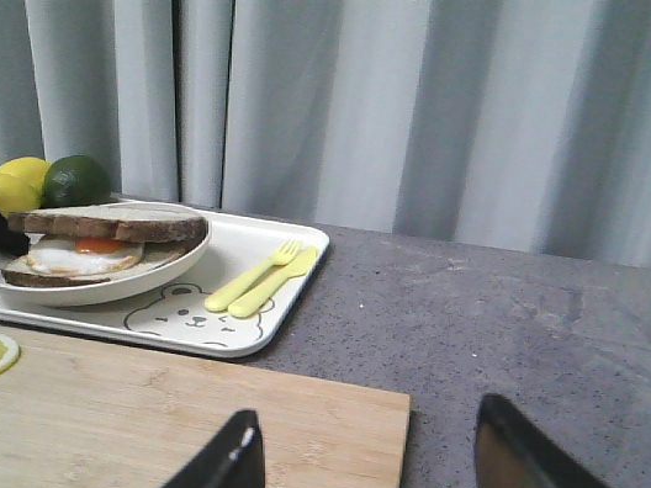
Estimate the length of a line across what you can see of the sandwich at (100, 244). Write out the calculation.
True size ≈ 15.1 cm
Edges: (28, 249), (202, 239)
Apparent size = √((202 − 28)² + (249 − 239)²) = 174 px
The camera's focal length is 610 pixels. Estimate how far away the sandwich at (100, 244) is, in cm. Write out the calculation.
Distance from the camera = focal length × true size / apparent size = 610 × 15.1 / 174 = 52.9 cm
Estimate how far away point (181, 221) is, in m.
0.551
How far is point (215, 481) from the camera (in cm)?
8.5
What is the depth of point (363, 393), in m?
0.420
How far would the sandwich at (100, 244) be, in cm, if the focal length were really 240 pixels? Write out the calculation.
Distance from the camera = focal length × true size / apparent size = 240 × 15.1 / 174 = 20.8 cm
